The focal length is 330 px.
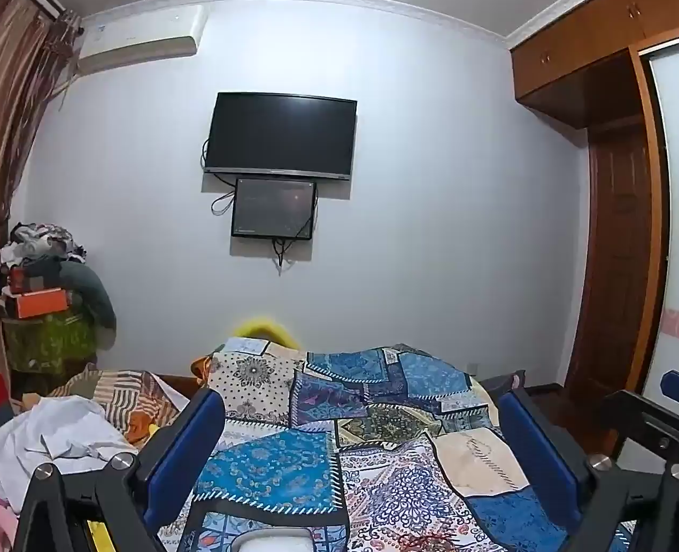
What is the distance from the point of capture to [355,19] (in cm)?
156.5

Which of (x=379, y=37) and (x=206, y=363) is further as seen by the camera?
(x=379, y=37)

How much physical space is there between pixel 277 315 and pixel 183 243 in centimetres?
62.9

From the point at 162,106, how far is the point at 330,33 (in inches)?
41.09

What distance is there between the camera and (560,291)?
194.9 cm

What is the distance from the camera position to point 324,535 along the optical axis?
32.7cm

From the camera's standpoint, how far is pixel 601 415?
10.2cm

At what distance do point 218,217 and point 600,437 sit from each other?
8.196 feet

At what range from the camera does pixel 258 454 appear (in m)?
0.485

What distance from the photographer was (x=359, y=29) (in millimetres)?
1576

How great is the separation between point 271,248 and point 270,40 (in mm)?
1229

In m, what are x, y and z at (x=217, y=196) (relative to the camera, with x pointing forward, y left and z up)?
(1.578, 0.627, 0.415)

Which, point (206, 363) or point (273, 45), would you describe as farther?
point (273, 45)

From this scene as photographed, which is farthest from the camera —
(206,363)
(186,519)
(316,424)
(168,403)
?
(168,403)

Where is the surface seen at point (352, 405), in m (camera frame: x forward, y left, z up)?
(0.835, -0.032, -0.347)

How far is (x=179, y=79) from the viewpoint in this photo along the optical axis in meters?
1.465

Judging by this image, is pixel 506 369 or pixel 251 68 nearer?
pixel 251 68

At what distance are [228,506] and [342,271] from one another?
141.7cm

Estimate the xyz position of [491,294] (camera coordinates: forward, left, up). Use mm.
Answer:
(1861, -926, -107)

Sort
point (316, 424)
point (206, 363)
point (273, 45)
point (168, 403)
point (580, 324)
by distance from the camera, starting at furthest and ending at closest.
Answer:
1. point (580, 324)
2. point (273, 45)
3. point (168, 403)
4. point (206, 363)
5. point (316, 424)

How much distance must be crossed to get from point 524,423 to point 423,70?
2.085 meters

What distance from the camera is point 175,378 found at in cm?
103.4

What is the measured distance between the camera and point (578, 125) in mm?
1778
